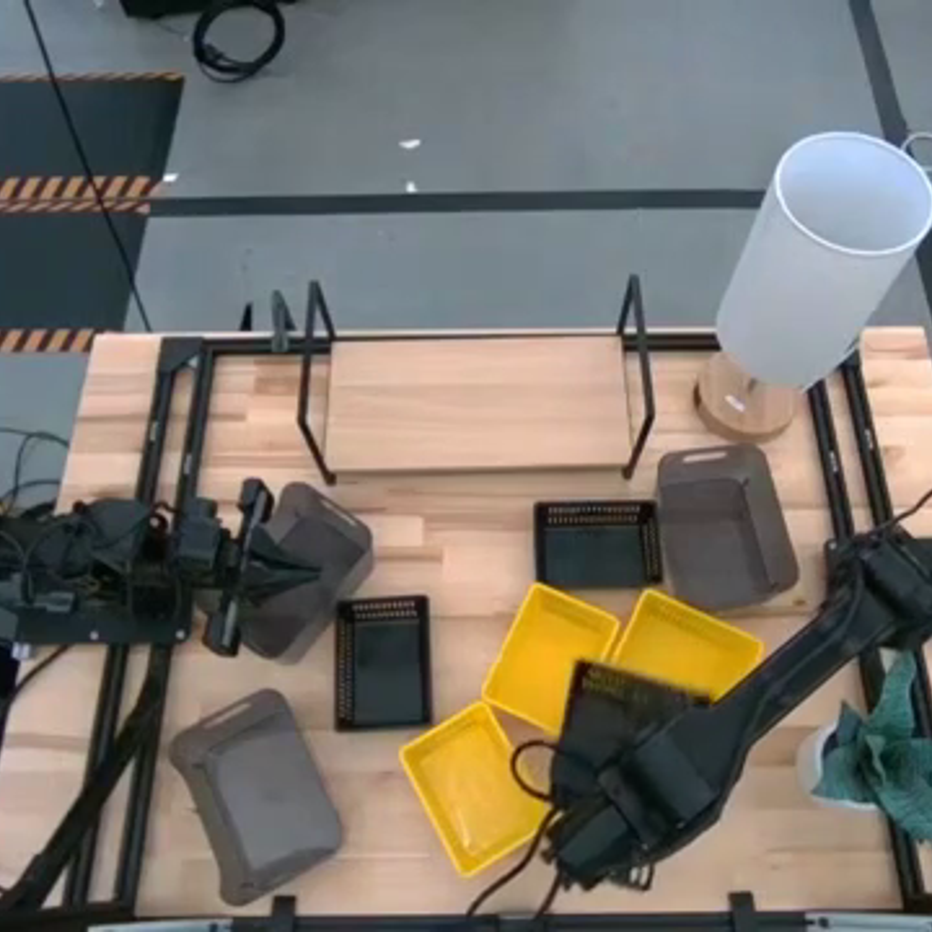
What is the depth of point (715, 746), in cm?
59.0
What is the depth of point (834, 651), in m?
0.610
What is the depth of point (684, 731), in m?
0.595
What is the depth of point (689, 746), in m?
0.590
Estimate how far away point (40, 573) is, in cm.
90.8
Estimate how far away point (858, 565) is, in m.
0.654
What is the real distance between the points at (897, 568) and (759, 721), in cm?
18.6
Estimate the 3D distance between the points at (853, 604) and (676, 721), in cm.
16.0
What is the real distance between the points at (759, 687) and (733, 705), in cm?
2.4
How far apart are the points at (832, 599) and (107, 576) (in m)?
0.701
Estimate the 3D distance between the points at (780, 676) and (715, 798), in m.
0.101
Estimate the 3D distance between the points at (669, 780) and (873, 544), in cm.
27.6
